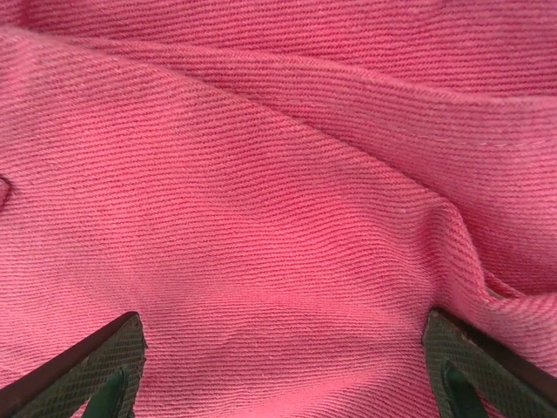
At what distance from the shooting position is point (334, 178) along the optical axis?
88mm

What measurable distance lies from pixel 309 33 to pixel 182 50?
0.031 m

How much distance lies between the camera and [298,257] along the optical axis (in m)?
0.095

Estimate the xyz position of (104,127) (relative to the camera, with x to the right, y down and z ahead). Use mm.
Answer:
(-46, -22, 89)

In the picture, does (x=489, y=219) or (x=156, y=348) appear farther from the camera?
(x=156, y=348)

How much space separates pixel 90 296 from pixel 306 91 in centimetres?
8.9

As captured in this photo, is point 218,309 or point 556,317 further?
point 218,309

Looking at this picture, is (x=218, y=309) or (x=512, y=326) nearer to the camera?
(x=512, y=326)

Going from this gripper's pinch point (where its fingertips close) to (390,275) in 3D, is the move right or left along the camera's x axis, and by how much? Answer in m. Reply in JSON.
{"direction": "right", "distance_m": 0.030}

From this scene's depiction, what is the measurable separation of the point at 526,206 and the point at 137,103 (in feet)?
0.318

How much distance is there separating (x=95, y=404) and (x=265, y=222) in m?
0.061

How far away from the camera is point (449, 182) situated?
8.2 centimetres

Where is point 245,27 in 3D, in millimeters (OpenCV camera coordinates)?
(-7, -44, 80)

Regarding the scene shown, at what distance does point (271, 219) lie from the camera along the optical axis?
0.094m

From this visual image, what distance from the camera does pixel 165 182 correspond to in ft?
0.303

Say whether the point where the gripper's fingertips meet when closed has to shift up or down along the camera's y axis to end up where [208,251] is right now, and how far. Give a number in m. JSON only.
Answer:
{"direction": "up", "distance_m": 0.022}

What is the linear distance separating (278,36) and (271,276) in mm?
62

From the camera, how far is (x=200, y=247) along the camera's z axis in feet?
0.309

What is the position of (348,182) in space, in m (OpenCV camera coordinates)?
(0.018, -0.008, 0.087)

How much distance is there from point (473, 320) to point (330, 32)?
2.96 inches

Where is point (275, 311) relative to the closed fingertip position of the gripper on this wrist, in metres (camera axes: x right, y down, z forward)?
(-0.002, -0.002, 0.012)

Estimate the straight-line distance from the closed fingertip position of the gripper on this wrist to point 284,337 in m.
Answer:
0.012

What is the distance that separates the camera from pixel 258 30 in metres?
0.080

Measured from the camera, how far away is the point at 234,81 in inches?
3.27

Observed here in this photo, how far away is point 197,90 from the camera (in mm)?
83
